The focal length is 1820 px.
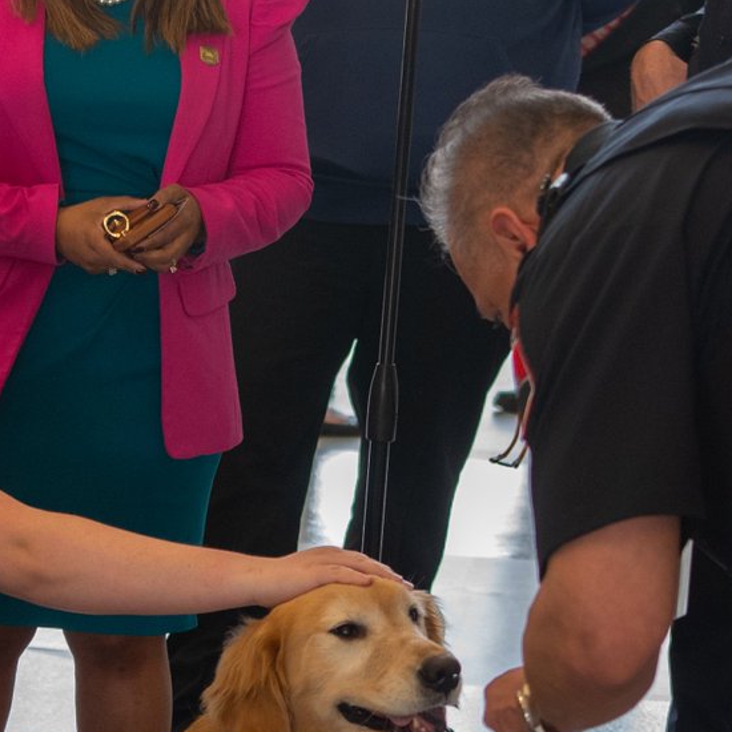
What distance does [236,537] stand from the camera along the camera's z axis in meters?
3.06

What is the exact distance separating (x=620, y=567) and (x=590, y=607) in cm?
4

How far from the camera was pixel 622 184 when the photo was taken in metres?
1.31

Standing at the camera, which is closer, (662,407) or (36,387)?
(662,407)

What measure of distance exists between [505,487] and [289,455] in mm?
2464

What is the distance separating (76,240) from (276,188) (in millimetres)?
304

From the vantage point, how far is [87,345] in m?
2.43

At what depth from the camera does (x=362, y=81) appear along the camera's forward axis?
9.94 ft

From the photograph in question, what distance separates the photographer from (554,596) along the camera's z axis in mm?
1323

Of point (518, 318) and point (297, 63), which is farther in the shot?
point (297, 63)

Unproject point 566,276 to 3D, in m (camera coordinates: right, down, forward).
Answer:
(0.15, -0.07, 1.32)

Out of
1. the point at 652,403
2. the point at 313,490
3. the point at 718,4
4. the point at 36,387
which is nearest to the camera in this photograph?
the point at 652,403

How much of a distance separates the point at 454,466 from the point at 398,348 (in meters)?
0.23

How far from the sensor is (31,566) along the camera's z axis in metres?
1.82

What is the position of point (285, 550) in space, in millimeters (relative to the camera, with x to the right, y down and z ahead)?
(-136, 313, 3099)

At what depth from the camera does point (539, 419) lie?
4.43ft

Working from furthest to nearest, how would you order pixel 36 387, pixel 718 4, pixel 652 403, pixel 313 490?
pixel 313 490 > pixel 718 4 > pixel 36 387 > pixel 652 403

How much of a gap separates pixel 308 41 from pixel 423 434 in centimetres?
68

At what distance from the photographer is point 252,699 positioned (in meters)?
1.94

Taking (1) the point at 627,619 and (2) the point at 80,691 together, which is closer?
(1) the point at 627,619

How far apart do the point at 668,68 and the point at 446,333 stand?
580 millimetres

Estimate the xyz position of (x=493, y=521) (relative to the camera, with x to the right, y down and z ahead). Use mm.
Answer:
(351, 429, 5011)

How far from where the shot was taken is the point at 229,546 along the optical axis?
3060 millimetres
